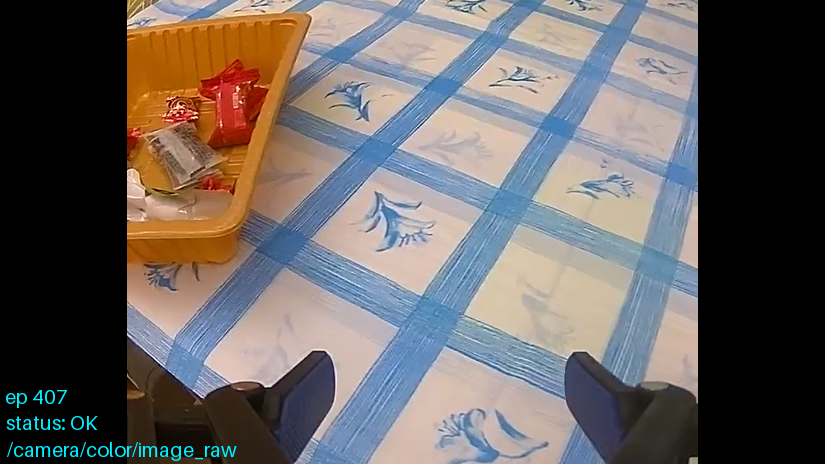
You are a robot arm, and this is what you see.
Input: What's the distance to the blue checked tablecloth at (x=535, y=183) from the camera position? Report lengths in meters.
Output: Roughly 0.392 m from the viewpoint.
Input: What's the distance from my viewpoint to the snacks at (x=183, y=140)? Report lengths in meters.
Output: The snacks at (x=183, y=140) sits about 0.391 m away.
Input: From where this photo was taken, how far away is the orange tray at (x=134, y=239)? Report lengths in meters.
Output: About 0.275 m.
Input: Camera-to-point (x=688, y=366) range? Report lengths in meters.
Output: I'd say 0.284 m.
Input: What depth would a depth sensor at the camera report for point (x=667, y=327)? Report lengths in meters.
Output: Looks like 0.304 m.
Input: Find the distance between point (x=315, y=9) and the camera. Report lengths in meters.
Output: Estimated at 0.588 m.
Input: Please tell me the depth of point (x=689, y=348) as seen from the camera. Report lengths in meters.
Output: That's 0.293 m.
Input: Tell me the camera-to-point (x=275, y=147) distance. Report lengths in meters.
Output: Around 0.421 m.
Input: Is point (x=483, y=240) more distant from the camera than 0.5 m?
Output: no
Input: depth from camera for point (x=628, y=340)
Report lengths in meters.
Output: Approximately 0.300 m.
